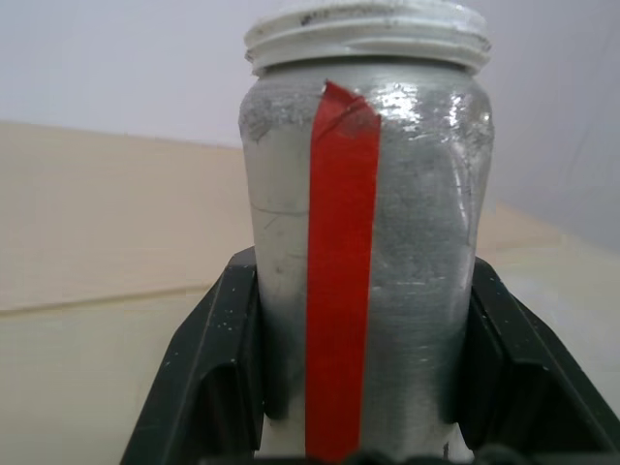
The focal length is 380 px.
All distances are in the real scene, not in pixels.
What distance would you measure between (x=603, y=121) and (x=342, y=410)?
94.5cm

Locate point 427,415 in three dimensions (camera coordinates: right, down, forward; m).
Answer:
(0.020, 0.031, 0.066)

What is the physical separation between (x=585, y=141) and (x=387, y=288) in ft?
3.057

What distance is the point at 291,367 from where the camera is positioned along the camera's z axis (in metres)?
0.067

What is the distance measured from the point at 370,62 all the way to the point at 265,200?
0.087 ft

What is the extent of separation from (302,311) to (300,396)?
17mm

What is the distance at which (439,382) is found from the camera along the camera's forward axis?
65mm

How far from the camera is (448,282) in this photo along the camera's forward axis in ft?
0.198

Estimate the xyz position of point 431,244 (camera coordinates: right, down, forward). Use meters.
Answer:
(0.018, 0.002, 0.058)

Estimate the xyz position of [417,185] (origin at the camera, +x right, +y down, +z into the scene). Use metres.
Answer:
(0.015, -0.007, 0.056)

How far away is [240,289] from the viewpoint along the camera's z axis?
0.228ft

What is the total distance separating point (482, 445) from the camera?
0.207 feet

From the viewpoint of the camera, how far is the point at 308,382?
0.061 m

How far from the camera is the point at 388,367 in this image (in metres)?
0.061

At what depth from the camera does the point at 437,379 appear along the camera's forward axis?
2.54 inches

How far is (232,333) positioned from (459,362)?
40mm

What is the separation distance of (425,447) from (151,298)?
0.576ft

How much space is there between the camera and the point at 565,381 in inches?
2.23
